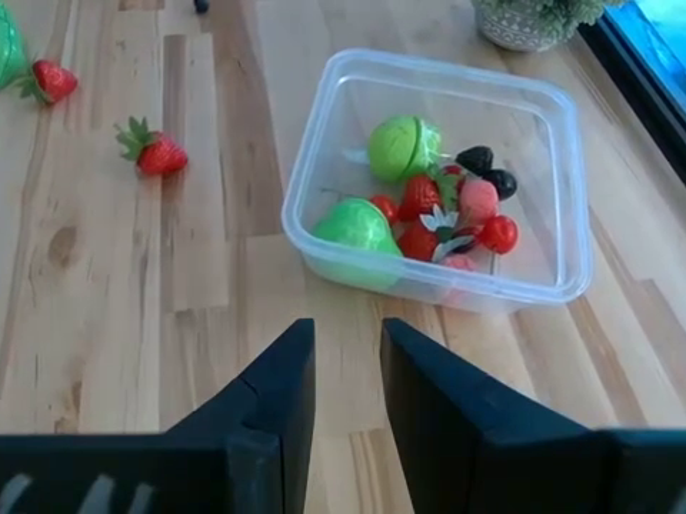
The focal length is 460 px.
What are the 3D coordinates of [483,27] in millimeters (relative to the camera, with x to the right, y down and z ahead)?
(135, -221, 461)

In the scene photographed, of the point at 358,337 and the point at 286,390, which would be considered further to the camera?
the point at 358,337

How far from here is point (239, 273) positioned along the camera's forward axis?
298 millimetres

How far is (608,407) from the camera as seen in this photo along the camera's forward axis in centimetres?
29.0

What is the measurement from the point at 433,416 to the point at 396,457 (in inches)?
7.98

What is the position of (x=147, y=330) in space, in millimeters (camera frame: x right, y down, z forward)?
(-117, 44, 271)

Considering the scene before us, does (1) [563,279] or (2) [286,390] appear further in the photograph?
(1) [563,279]

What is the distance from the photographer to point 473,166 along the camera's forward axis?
339 mm

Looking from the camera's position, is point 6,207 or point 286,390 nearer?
point 286,390

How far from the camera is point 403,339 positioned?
0.308 ft

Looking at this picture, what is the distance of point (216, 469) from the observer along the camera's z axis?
3.5 centimetres

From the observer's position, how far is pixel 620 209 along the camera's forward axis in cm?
36.9

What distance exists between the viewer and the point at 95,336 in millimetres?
264

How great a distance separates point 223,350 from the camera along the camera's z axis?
0.27 metres

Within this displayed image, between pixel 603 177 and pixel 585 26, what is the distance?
0.715 ft

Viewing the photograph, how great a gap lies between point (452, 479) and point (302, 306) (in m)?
0.23

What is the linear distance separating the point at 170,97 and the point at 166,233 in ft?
0.42

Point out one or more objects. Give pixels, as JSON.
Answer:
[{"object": "clear tupperware", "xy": [438, 180]}]
